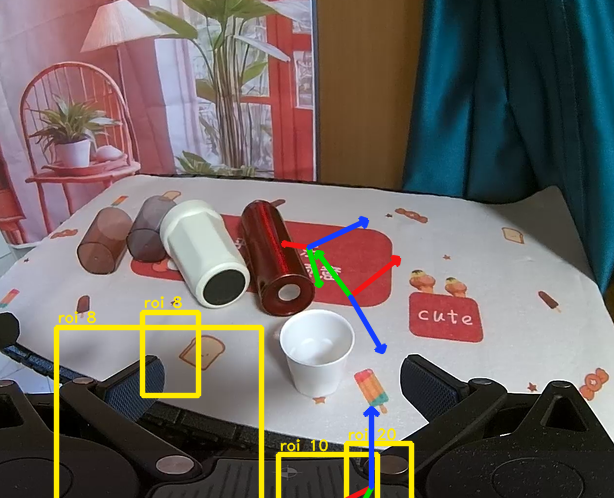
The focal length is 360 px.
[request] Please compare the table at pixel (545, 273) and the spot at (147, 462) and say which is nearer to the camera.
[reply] the spot at (147, 462)
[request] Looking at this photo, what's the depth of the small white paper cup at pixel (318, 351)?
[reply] about 35 centimetres
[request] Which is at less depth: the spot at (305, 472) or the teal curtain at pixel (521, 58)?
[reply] the spot at (305, 472)
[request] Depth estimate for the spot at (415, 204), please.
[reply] about 66 centimetres
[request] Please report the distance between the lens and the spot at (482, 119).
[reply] about 54 centimetres
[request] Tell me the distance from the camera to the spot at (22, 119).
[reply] about 82 centimetres
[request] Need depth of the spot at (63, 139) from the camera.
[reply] about 88 centimetres
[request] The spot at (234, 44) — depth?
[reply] about 76 centimetres
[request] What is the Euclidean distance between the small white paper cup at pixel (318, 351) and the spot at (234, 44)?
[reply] about 74 centimetres
